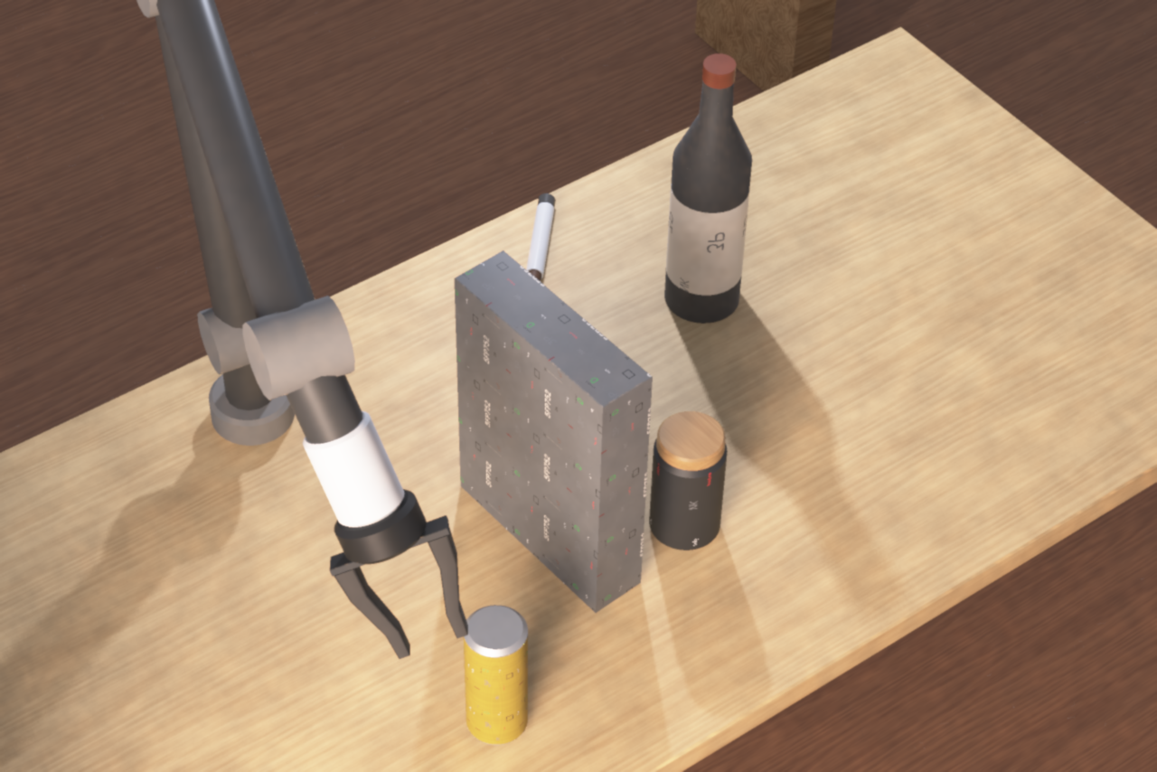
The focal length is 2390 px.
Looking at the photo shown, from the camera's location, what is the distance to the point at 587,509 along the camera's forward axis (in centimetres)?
204.3

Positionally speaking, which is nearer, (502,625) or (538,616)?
(502,625)

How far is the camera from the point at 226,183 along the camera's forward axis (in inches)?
72.33

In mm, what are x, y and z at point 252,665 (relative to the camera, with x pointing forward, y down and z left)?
(2088, 245, 285)

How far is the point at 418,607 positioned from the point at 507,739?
170 mm

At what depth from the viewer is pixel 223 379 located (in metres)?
2.24

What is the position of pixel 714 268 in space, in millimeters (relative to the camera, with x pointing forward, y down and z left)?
(2326, -115, -133)

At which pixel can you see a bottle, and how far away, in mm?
(709, 204), 2264 mm

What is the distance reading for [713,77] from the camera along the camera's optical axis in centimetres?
218.1

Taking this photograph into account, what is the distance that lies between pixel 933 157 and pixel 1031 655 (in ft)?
2.22

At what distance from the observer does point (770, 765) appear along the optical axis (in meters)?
2.77

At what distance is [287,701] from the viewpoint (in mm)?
2063

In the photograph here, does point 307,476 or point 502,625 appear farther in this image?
point 307,476

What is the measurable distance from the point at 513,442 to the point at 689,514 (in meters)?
0.17

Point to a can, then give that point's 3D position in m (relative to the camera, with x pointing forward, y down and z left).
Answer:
(496,674), at (1.956, 0.237, 0.067)

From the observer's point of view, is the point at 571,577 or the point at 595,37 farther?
the point at 595,37

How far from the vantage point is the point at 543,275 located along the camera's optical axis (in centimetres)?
242.5

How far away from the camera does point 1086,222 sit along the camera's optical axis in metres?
2.49

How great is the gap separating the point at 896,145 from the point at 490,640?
34.78 inches
